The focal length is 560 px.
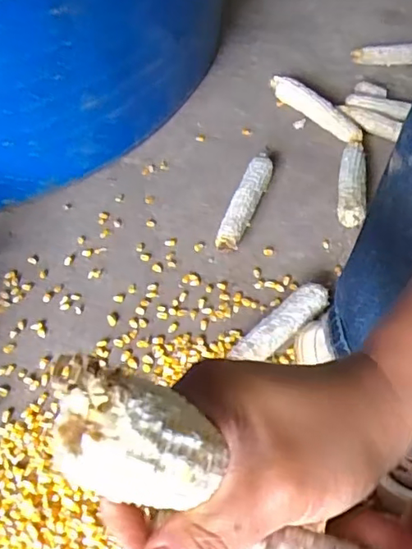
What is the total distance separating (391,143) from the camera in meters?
0.945

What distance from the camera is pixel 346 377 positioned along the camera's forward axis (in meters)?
0.209

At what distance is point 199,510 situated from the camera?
0.603 feet

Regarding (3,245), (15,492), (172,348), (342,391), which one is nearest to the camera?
(342,391)

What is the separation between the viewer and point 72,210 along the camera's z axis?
2.668 ft

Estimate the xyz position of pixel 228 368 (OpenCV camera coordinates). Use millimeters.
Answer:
(9, 36, 215)

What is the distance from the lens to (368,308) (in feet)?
1.563

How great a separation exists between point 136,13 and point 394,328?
66.7cm

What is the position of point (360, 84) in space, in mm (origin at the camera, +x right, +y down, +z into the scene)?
(271, -333, 995)

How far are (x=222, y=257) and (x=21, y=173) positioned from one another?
0.985 feet

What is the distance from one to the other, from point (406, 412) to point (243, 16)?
1.061 metres

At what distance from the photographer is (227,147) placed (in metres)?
0.912

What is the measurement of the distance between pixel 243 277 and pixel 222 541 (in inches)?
23.44

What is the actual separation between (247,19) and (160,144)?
39.2cm

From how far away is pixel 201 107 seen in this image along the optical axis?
0.964 metres

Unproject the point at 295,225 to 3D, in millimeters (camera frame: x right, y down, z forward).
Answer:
(132, -72, 828)

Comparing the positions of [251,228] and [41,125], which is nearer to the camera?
[41,125]

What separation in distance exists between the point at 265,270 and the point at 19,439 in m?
0.382

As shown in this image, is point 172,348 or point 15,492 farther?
point 172,348

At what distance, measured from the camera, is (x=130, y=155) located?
2.897 ft

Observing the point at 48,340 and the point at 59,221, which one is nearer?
the point at 48,340

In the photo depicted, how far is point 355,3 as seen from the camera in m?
1.200

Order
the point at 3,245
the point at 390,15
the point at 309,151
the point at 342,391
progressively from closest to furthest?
the point at 342,391 < the point at 3,245 < the point at 309,151 < the point at 390,15
